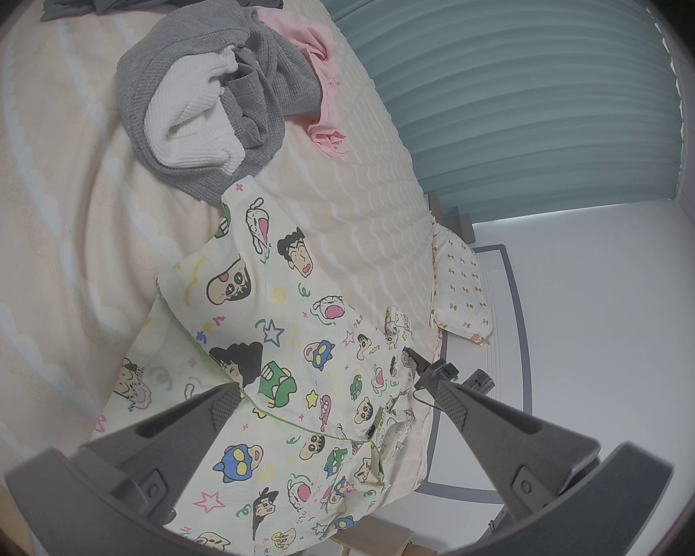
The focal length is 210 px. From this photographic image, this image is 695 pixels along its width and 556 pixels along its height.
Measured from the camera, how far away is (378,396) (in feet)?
1.212

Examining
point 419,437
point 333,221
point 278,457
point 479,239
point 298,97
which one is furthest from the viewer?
point 479,239

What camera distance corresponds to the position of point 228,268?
0.489 ft

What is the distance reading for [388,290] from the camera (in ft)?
1.596

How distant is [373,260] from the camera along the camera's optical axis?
1.431 ft

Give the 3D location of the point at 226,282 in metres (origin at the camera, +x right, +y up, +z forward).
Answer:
(-0.097, -0.003, 0.151)

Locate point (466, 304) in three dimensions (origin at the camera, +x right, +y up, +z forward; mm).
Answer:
(583, -124, 938)

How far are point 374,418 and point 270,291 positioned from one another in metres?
0.327

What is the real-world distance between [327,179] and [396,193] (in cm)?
39.8

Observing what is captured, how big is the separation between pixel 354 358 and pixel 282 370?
0.153 m

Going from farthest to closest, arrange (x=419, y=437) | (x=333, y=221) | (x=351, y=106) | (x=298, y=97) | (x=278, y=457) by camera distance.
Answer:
(x=419, y=437) → (x=351, y=106) → (x=333, y=221) → (x=298, y=97) → (x=278, y=457)

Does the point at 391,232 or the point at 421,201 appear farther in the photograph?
the point at 421,201

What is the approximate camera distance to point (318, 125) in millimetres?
281

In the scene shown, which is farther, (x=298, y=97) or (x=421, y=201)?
(x=421, y=201)

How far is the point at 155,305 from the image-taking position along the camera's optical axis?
11.8 cm

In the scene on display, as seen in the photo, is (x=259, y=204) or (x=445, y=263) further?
(x=445, y=263)

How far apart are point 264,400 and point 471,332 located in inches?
40.07

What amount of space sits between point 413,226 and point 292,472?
0.813 metres

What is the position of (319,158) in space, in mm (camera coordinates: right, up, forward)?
(-46, 201, 320)

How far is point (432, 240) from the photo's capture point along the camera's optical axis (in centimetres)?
114.0

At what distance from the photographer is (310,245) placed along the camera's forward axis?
27.6cm

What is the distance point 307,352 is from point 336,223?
206 millimetres

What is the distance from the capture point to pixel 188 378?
0.129m
